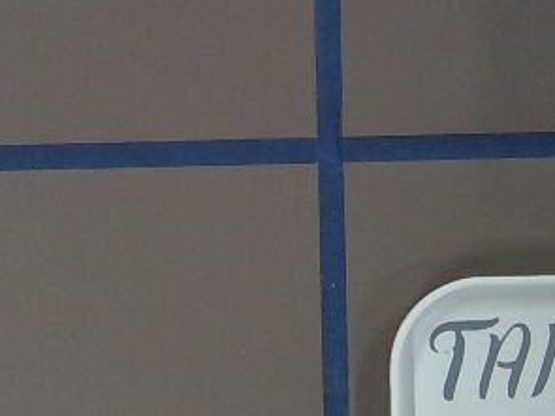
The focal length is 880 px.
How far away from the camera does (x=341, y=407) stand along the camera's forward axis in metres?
0.340

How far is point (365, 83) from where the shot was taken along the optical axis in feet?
1.122

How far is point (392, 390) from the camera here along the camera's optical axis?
0.334 meters

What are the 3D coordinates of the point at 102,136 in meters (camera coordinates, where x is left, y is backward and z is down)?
(0.068, -0.337, -0.028)

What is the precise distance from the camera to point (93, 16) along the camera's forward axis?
1.105 feet

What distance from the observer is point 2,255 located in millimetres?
334

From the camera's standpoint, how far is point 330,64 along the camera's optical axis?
0.341m

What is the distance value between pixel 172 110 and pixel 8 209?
0.074 meters

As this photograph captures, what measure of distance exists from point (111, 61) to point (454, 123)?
0.440 feet

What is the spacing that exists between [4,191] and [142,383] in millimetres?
92

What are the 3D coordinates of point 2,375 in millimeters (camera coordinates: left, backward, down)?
(107, -334, 65)

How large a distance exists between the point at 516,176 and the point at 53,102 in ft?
0.594

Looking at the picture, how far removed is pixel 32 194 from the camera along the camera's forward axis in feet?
1.100

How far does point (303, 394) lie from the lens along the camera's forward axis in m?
0.339

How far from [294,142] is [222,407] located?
107mm

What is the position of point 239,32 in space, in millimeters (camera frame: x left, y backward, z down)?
(15, -340, -67)

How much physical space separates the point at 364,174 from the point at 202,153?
0.207 ft

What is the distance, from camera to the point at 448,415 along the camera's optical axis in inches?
13.34
